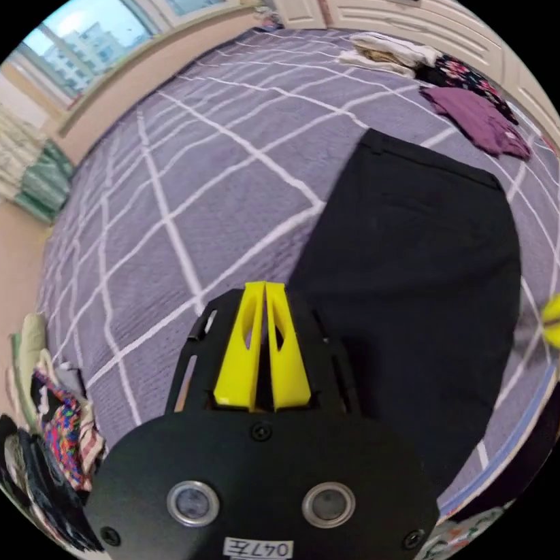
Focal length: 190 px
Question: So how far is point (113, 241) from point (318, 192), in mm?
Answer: about 467 mm

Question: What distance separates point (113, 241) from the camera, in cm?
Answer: about 34.8 cm

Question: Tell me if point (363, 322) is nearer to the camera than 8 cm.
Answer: no

